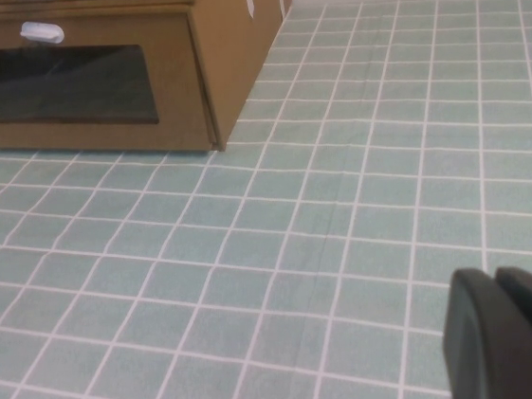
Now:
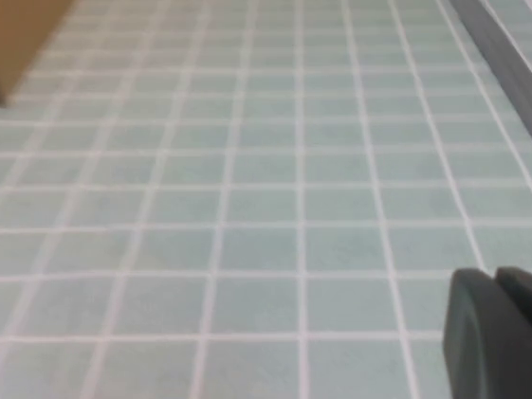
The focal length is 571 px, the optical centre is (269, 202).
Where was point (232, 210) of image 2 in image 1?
[419, 265]
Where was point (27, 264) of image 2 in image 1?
[250, 297]
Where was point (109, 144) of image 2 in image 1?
[308, 192]
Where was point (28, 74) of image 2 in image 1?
[237, 120]
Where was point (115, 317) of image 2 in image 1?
[323, 352]
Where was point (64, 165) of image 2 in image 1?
[273, 209]
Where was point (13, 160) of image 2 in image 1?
[232, 202]
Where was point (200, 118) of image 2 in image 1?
[386, 171]
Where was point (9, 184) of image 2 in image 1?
[230, 223]
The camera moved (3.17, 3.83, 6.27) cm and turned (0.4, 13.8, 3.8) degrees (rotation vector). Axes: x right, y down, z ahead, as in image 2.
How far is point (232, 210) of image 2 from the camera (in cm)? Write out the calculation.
Match in image 1: (419, 265)
Lens distortion: small
Without the rotation = (419, 265) rotated by (-0.4, -13.8, -3.8) degrees = (282, 262)
Shift in y = 262 - 210 = 52 px
Pixels from centre = 262 - 202 = 60 px
Depth = (focal length * move down - pixels from centre * move ahead) / shift = (571 * 3.83 - 60 * 6.27) / 52 = (2186.93 - 376.2) / 52 = 1810.73 / 52 = 34.8 cm
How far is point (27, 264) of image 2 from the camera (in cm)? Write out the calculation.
Match in image 1: (250, 297)
Lens distortion: small
Without the rotation = (250, 297) rotated by (-0.4, -13.8, -3.8) degrees = (115, 310)
Shift in x = 115 - 27 = 88 px
Pixels from centre = 115 - 269 = -154 px
Depth = (focal length * move right - pixels from centre * move ahead) / shift = (571 * 3.17 - (-154) * 6.27) / 88 = (1810.07 - (-965.58)) / 88 = 2775.65 / 88 = 31.5 cm
